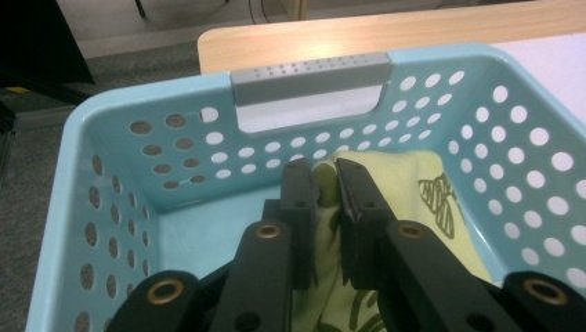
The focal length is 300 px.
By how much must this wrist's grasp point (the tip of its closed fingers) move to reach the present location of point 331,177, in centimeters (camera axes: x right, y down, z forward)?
(0.3, -0.4, -1.3)

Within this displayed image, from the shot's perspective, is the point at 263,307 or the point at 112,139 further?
the point at 112,139

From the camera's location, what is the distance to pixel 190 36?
1.32 metres

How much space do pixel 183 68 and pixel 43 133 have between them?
531mm

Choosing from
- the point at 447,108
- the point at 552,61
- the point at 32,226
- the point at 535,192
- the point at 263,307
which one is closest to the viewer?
the point at 263,307

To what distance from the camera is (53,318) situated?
0.08 m

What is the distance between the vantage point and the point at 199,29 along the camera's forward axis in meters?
1.35

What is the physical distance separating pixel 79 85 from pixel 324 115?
114.9 centimetres

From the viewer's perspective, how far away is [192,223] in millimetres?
181

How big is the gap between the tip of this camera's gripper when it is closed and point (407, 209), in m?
0.05

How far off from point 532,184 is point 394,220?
0.403 feet

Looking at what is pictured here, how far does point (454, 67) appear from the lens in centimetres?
16.0

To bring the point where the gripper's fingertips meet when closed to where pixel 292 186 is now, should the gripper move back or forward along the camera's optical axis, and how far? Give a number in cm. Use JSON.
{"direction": "back", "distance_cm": 2.3}

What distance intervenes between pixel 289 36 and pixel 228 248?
0.803 feet

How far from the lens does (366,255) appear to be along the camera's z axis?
7.7 centimetres

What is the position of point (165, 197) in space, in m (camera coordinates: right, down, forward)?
(-0.074, 0.018, 0.174)

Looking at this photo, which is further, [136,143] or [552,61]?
[552,61]

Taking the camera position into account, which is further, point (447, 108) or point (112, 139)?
point (447, 108)

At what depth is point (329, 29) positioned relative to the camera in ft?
1.11

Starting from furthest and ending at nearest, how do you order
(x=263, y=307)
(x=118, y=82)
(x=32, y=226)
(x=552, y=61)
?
(x=118, y=82), (x=32, y=226), (x=552, y=61), (x=263, y=307)

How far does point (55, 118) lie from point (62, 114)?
25 millimetres

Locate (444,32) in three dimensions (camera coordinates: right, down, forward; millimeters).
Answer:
(179, -158, 352)

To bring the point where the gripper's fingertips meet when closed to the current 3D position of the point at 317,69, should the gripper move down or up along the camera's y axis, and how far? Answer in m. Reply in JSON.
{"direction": "up", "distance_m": 0.052}

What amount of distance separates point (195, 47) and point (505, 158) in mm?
1339

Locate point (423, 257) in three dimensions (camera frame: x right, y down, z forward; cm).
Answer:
(2.7, 1.9, 6.2)

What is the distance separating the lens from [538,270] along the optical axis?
0.513 ft

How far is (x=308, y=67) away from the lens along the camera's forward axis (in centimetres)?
14.0
